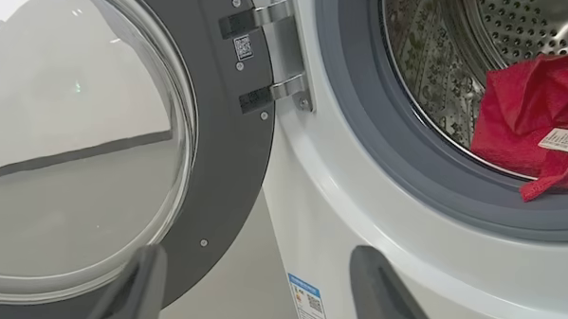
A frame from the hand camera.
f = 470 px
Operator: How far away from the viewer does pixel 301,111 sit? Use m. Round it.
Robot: 0.49
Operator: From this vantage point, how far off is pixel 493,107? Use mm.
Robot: 456
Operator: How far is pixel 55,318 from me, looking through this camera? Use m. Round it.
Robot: 0.41
